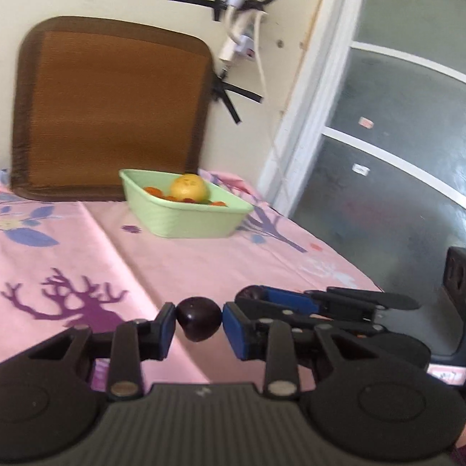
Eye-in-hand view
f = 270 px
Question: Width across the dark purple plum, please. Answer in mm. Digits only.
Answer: 23

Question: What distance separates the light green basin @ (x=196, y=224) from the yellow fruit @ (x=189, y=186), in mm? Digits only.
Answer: 111

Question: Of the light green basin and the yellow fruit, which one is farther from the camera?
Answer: yellow fruit

